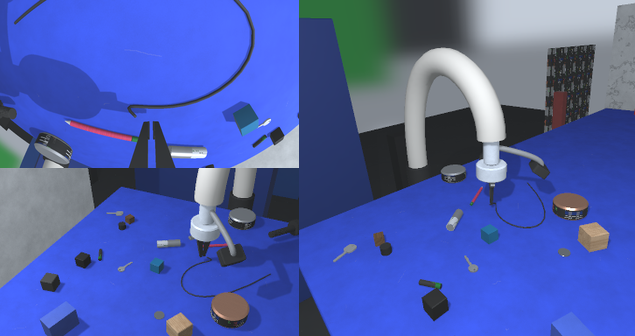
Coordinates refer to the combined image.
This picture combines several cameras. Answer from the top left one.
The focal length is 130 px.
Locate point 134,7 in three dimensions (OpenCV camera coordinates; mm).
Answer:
(-11, -55, 85)

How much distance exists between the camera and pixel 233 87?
12.9 centimetres

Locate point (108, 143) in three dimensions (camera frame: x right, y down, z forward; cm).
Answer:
(-6.8, 10.1, 20.0)

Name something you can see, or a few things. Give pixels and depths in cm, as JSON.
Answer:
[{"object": "can", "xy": [53, 148], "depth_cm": 17.9}, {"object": "bolt", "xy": [7, 111], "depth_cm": 12.3}, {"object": "cube", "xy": [246, 120], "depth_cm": 13.5}, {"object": "pen", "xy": [102, 131], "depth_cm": 16.7}, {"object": "key", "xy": [265, 122], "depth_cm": 17.7}, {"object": "battery", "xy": [187, 152], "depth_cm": 18.9}]

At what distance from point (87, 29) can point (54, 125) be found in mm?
182

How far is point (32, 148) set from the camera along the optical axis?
1.170m

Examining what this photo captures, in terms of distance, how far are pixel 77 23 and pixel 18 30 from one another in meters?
0.081

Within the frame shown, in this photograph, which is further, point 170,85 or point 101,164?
point 101,164

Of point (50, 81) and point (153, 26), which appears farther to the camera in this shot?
point (50, 81)

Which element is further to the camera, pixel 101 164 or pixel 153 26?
pixel 101 164

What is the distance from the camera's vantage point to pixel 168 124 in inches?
6.46

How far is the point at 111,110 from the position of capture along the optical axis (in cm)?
14.9

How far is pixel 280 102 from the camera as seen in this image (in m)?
0.151

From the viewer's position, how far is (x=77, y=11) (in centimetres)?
8.3

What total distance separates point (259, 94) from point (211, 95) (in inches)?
3.26

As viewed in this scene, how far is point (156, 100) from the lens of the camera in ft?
0.453

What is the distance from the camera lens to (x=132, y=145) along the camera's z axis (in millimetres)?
200

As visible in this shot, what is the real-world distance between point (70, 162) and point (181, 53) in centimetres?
115.4
